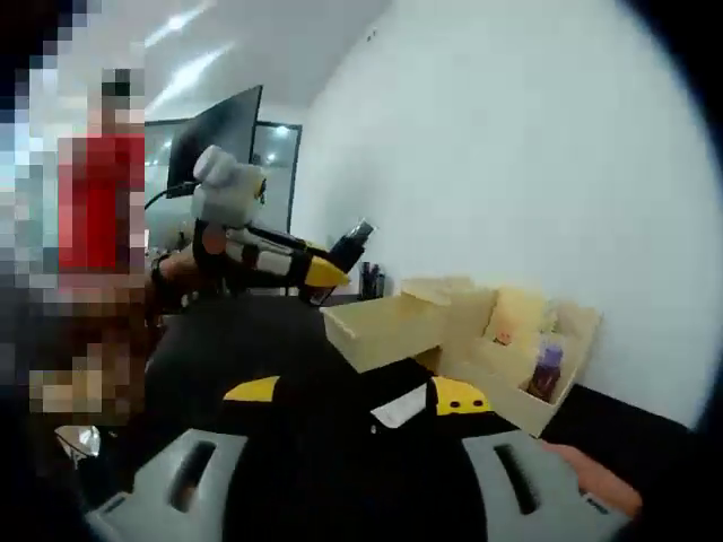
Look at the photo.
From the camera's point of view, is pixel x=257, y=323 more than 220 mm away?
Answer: yes
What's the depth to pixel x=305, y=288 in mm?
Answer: approx. 246 mm
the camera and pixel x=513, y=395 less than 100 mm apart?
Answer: no
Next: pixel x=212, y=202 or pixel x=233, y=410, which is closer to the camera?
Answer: pixel x=233, y=410
